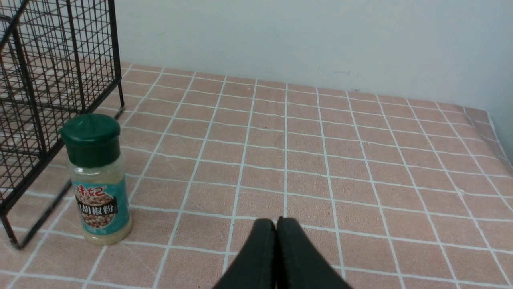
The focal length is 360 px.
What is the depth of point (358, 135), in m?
0.48
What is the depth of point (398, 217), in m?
0.36
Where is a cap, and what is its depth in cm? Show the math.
Location: (89, 131)
Opposite edges: (89, 113), (89, 167)
Size in the image = 167 - 113 = 54 px
Real size ~ 3.9 cm
Depth = focal length * real size / size in the image = 360 * 3.9 / 54 = 26.0 cm
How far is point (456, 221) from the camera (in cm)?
36.9
